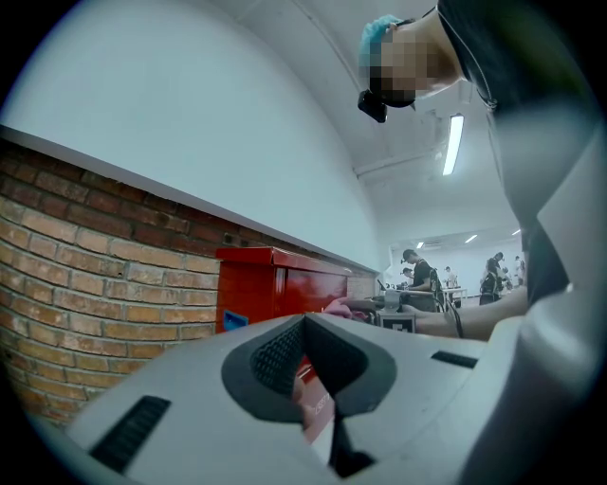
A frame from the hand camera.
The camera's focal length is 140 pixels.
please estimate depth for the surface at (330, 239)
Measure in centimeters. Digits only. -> 96.2
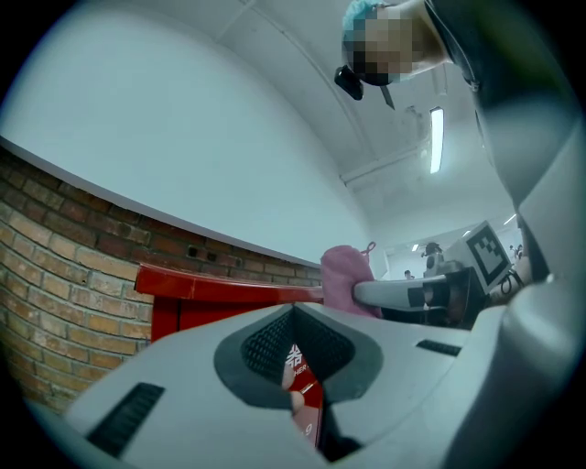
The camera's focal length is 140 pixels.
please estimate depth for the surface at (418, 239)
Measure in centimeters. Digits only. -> 220.4
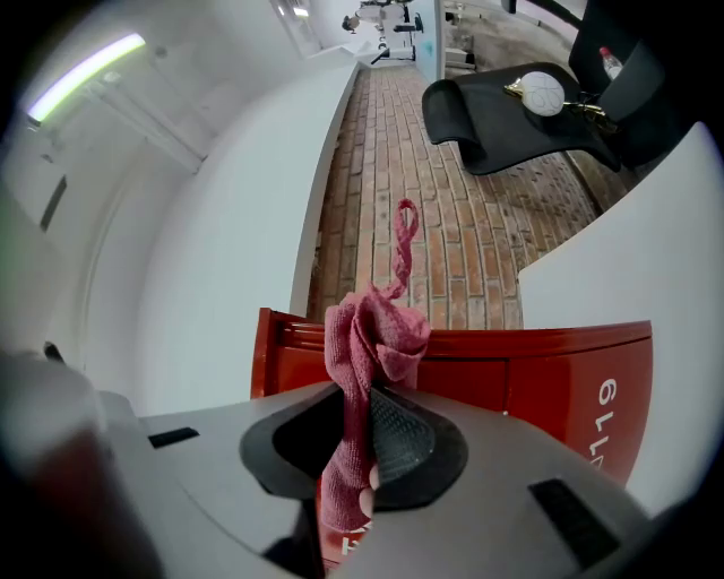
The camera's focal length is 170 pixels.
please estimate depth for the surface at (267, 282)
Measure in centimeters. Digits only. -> 47.0
